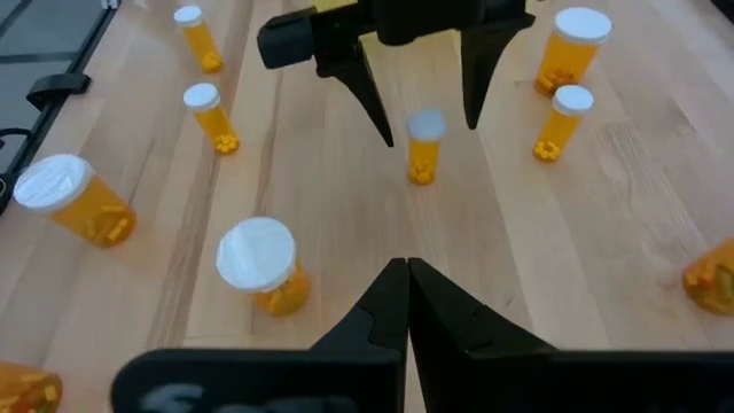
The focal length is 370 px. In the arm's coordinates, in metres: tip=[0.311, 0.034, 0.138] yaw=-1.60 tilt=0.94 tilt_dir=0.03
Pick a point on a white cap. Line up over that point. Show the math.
White cap: pixel (256, 252)
Spot straight below the gripper: (405, 366)
Error right in the image ≈ -0.081 m
Error up in the image ≈ 0.049 m
Image right, in the arm's axes = (cos(yaw), sin(yaw)) = (cos(-1.60), sin(-1.60)) = (-0.029, -1.000)
Image up, in the arm's axes = (-sin(yaw), cos(yaw)) = (1.000, -0.029)
Move = error right × image right + error up × image up = -0.081 × (-0.029, -1.000) + 0.049 × (1.000, -0.029) = (0.051, 0.080) m
New position = tip + move = (0.311, 0.034) + (0.051, 0.080) = (0.362, 0.114) m
Length of the move = √(0.051² + 0.080²) = 0.095 m
Lined up already (within 0.02 m)? 0.095 ≥ 0.02, so no
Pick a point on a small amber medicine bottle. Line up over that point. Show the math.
Small amber medicine bottle: pixel (575, 98)
Spot straight below the gripper: (405, 366)
Error right in the image ≈ 0.132 m
Error up in the image ≈ 0.168 m
Image right, in the arm's axes = (cos(yaw), sin(yaw)) = (cos(-1.60), sin(-1.60)) = (-0.029, -1.000)
Image up, in the arm's axes = (-sin(yaw), cos(yaw)) = (1.000, -0.029)
Move = error right × image right + error up × image up = 0.132 × (-0.029, -1.000) + 0.168 × (1.000, -0.029) = (0.164, -0.137) m
New position = tip + move = (0.311, 0.034) + (0.164, -0.137) = (0.475, -0.103) m
Length of the move = √(0.164² + (-0.137)²) = 0.214 m
Lined up already (within 0.02 m)? 0.214 ≥ 0.02, so no
